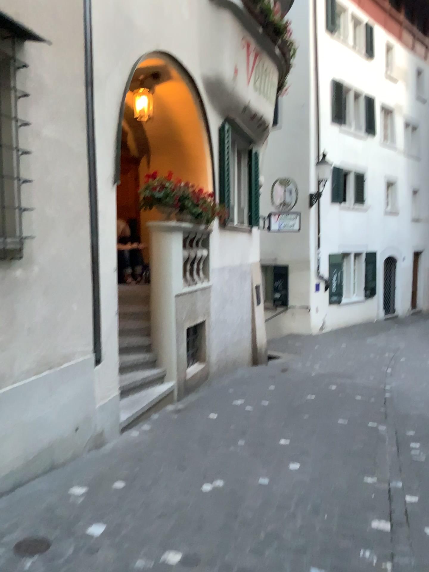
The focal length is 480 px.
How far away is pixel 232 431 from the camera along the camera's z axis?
15.3ft

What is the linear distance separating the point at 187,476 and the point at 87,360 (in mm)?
1269

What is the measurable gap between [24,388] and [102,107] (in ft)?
8.22

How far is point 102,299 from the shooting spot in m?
4.27

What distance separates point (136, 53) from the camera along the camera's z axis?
4680 millimetres

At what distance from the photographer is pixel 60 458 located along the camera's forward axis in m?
3.67

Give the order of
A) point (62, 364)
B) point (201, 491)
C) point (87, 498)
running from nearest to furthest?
point (87, 498), point (201, 491), point (62, 364)

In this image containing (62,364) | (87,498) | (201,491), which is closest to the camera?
(87,498)

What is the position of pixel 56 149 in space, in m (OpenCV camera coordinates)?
(-1.19, -0.98, 3.58)

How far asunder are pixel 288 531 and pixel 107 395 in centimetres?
214

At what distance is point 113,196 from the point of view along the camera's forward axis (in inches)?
177

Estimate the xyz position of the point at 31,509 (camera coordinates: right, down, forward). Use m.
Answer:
(-1.12, 1.41, 2.93)

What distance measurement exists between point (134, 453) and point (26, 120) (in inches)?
109

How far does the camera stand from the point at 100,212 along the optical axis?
4191 mm

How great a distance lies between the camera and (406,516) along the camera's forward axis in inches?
126

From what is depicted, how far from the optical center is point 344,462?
4.09 m

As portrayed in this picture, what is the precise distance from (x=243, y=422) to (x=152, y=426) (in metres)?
0.93

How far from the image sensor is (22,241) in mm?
3250

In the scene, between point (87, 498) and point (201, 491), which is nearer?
point (87, 498)

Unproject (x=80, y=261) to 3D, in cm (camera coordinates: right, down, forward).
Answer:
(-110, -15, 393)

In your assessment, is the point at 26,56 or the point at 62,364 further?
the point at 62,364

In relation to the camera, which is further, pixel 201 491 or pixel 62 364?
pixel 62 364

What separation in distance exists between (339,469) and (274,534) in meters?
1.36
